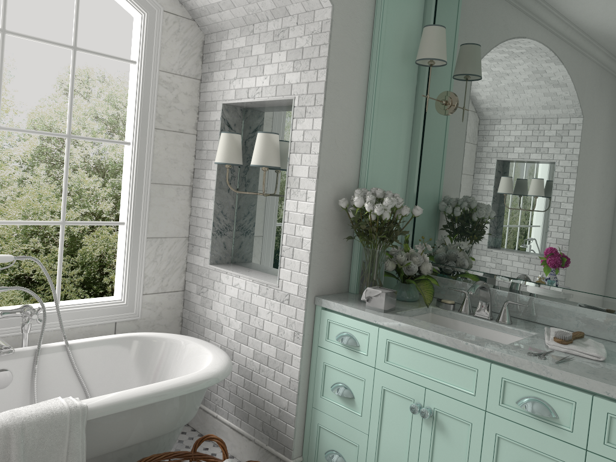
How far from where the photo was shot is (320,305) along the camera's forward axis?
2.98 metres

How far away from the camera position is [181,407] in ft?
8.76

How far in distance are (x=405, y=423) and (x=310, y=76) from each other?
188 centimetres

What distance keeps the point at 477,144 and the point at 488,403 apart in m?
1.49

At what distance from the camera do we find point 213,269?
3.58 meters

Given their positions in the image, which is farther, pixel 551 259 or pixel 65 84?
pixel 65 84

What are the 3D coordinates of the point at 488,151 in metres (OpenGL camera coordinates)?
(1.04, 0.33, -3.08)

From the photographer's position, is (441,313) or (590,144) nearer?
(590,144)

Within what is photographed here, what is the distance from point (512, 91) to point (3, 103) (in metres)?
7.02

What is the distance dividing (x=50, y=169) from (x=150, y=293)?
526cm

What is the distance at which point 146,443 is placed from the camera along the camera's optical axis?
2.60 m

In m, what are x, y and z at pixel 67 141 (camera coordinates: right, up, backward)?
(-1.43, 0.40, -3.17)

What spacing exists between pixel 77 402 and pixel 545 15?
9.75 ft

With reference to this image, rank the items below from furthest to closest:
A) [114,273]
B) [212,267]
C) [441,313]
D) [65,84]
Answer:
[114,273] → [65,84] → [212,267] → [441,313]

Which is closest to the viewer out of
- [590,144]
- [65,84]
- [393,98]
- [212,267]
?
[590,144]

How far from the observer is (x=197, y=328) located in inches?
146

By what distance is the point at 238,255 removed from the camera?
369 centimetres

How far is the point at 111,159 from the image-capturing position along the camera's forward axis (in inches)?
339

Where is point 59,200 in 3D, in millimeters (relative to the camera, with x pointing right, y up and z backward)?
(-3769, 121, -8095)

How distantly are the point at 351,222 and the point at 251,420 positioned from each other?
1.38 metres

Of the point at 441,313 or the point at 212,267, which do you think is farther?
the point at 212,267

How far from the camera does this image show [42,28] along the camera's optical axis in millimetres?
7684

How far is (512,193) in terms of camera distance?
2.97 metres
